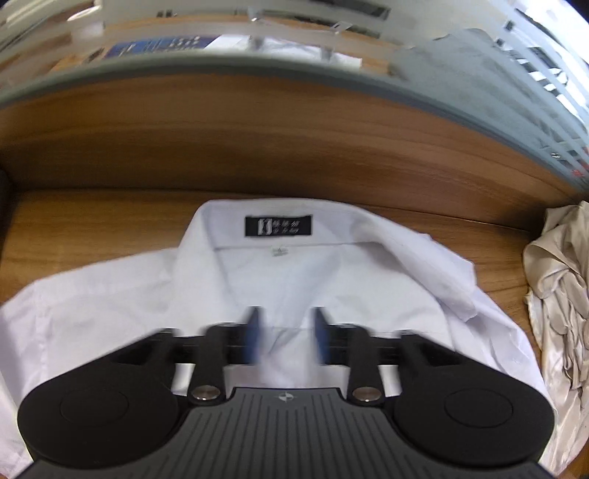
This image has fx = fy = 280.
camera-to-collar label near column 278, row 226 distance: 240 millimeters.
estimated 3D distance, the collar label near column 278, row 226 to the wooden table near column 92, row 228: 187 millimeters.
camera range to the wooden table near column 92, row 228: 220 millimeters.
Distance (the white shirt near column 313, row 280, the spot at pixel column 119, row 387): 189 millimeters.
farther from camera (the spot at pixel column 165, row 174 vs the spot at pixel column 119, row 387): The spot at pixel column 165, row 174.
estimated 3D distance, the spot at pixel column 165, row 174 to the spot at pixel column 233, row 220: 79 millimeters.
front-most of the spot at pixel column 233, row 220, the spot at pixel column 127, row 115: The spot at pixel column 127, row 115.
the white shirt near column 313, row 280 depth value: 232 millimeters.
